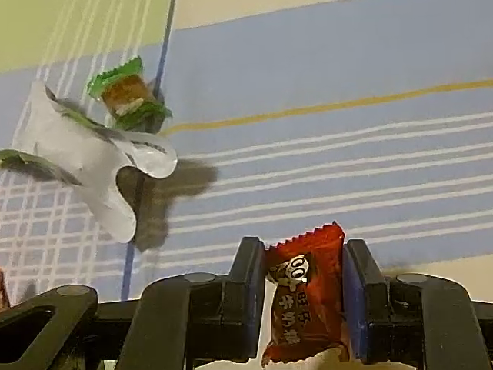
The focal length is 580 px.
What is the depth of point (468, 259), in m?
0.182
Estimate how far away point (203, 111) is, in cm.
25.5
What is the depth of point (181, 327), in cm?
7.8
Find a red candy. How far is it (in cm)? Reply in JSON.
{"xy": [305, 265], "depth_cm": 13.4}
